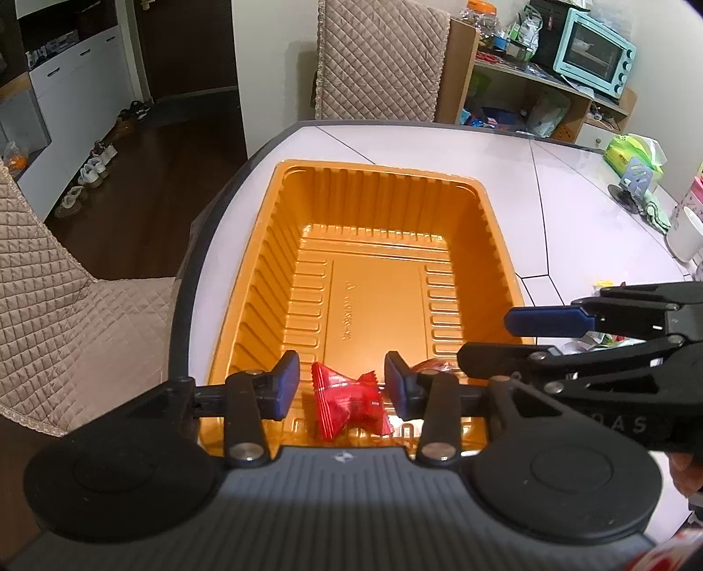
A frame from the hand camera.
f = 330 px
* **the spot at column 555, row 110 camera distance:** 1027 mm
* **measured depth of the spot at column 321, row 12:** 765 mm
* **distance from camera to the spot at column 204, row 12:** 1756 mm
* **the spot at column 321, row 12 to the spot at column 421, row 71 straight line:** 393 mm
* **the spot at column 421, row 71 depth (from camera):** 934 mm
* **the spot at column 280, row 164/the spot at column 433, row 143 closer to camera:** the spot at column 280, row 164
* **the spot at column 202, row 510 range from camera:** 42 mm
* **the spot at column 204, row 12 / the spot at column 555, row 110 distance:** 2514 mm
